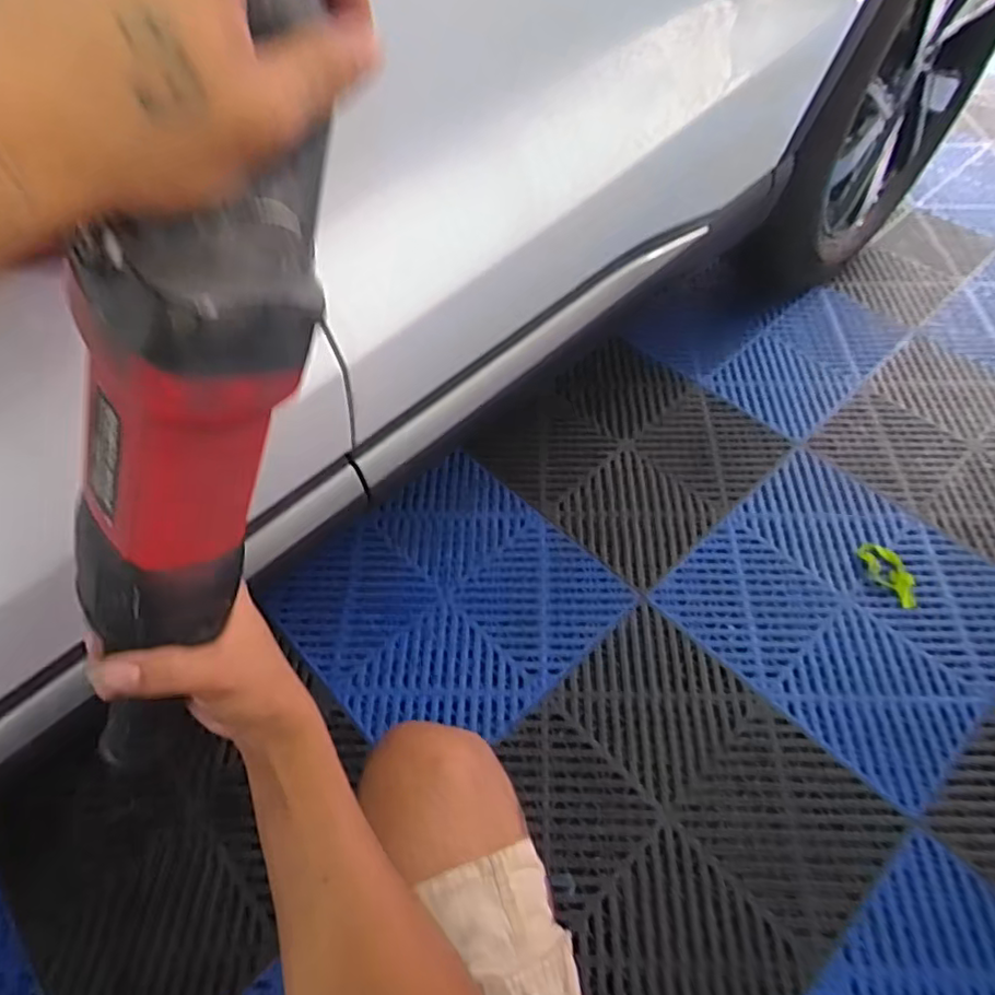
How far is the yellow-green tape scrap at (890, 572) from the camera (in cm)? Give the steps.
Edges: (857, 550), (917, 604)
Real span ≈ 11.5 cm
Apparent span = √((917 − 857)² + (604 − 550)²) = 81 px
Focal length ≈ 660 px
Depth = focal length × real span ÷ apparent span = 660 × 11.5 ÷ 81 = 93.7 cm
